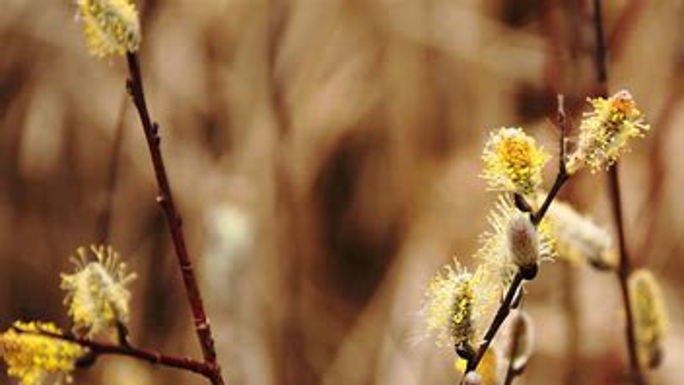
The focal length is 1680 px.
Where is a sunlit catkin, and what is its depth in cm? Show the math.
Pixel: (648, 317)
Edge pixels: (642, 269), (653, 366)
Size in the image = √((653 - 642)² + (366 - 269)²) = 98 px
Real size ≈ 3.4 cm
Depth = focal length × real size / size in the image = 1680 × 3.4 / 98 = 58.3 cm
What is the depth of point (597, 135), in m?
0.450
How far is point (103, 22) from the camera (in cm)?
46.0
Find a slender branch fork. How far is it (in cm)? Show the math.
Pixel: (129, 352)
Edge pixels: (14, 327), (216, 370)
Size in the image = √((216 - 14)² + (370 - 327)²) = 207 px
Real size ≈ 5.7 cm
Depth = focal length × real size / size in the image = 1680 × 5.7 / 207 = 46.3 cm
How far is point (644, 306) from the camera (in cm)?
58.2
